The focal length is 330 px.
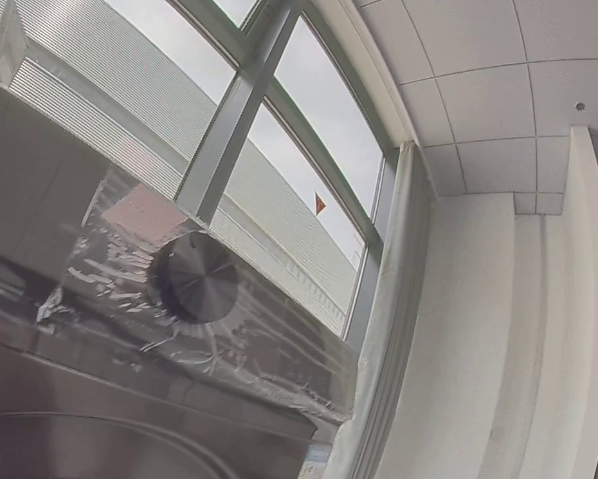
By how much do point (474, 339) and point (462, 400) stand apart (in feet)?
1.411

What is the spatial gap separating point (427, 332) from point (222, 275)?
2556mm

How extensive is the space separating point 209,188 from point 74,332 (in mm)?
980

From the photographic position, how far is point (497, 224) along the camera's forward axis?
2672mm

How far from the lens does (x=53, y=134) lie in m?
0.148

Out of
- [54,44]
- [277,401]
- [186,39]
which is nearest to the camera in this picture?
[277,401]

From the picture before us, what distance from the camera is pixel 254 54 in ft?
4.843

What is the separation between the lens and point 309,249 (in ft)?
5.970

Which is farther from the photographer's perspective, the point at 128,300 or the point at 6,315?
the point at 128,300

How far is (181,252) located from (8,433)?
0.145 m

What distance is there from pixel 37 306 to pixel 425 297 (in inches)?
108.61

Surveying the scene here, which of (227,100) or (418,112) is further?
(418,112)

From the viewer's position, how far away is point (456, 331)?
7.822 feet

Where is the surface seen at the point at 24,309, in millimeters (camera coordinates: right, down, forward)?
(-128, 28, 120)

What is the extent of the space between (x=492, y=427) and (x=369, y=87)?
7.820 feet

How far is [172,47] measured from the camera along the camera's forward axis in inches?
47.59

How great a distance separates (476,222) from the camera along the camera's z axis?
276.2 centimetres

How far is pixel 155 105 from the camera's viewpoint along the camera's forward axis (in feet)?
3.714

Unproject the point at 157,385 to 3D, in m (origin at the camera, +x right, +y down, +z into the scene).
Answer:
(-0.085, 0.088, 0.178)

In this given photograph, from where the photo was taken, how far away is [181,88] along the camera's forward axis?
48.46 inches

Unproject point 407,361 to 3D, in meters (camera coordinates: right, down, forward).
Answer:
(0.833, 0.850, 2.398)

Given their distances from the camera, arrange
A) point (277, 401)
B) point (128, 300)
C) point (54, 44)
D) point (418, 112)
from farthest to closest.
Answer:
point (418, 112) → point (54, 44) → point (277, 401) → point (128, 300)

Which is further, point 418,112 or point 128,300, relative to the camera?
point 418,112
